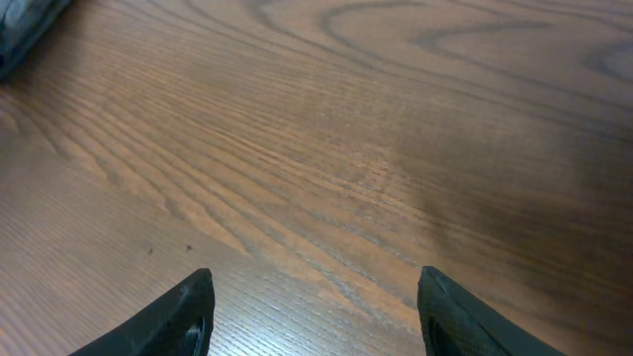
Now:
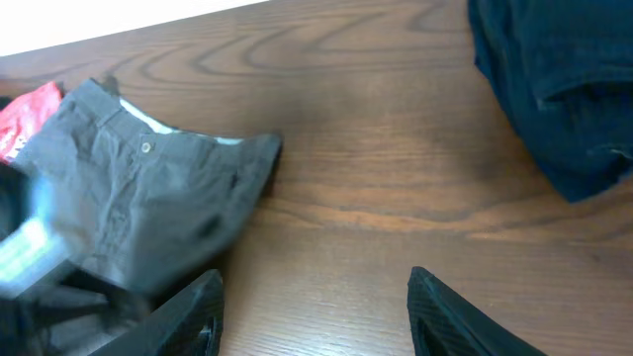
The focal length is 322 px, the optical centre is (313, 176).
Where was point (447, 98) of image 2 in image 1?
[622, 193]
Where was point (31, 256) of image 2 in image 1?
out of view
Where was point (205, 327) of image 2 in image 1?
on the gripper
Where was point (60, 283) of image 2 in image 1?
moved
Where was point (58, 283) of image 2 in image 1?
moved
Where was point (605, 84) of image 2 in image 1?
out of view
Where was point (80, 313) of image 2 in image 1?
moved
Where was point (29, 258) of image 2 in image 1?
out of view
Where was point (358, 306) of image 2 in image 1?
out of view
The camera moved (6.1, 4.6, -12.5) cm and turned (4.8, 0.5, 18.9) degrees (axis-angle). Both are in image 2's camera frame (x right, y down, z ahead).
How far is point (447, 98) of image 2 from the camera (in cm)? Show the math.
Same point in image 1: (622, 193)
Lens distortion: small
With the camera's turn undone = (622, 193) rotated by (-4.8, -0.5, -18.9) degrees = (608, 120)
Disparity in x = 608 - 447 = 161 px
Pixels from centre = 608 - 313 = 295 px
Depth = (focal length · move right - pixels from centre · move ahead) / disparity = (322 · 6.1 - 295 · (-12.5)) / 161 = (1964.2 - (-3687.5)) / 161 = 5651.7 / 161 = 35.1 cm
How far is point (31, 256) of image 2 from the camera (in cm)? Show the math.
Same point in image 1: out of view, so can't triangulate
Depth ≈ 14.9 cm
